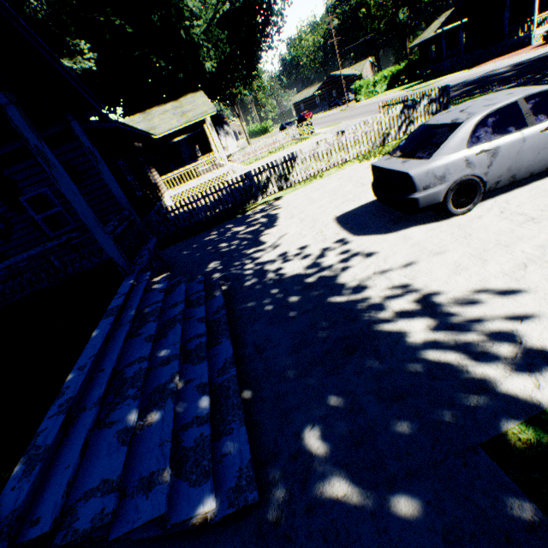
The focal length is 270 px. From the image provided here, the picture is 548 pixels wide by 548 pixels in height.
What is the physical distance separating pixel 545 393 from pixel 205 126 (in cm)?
2859

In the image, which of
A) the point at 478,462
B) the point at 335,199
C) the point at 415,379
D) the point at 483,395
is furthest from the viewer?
the point at 335,199

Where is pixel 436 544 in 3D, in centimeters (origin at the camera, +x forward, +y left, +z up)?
(183, -108, -180)

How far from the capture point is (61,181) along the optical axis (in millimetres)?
4852

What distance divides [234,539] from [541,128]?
278 inches

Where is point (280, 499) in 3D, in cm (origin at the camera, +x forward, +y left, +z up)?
(236, -6, -194)

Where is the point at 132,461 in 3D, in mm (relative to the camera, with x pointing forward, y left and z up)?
(2521, 1304, -1722)

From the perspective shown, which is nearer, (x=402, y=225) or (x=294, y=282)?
(x=294, y=282)

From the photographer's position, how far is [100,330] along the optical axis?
397 cm

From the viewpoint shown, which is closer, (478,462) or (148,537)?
(478,462)

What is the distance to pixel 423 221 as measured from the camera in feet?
17.9

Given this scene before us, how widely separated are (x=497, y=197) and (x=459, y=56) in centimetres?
4203

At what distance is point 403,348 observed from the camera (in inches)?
125

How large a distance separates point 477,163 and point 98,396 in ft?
21.2

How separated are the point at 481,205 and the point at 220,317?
5.31 metres

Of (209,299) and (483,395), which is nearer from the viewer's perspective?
(483,395)

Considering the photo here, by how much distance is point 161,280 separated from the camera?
5.68 m

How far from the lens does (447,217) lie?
17.3 ft

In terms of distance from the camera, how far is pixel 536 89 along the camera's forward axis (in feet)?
15.1

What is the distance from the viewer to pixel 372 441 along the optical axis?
8.14 feet

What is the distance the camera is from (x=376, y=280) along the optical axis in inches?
174

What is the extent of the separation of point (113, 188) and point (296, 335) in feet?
21.2

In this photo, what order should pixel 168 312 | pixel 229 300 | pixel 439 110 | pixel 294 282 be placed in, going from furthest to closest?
pixel 439 110
pixel 229 300
pixel 294 282
pixel 168 312
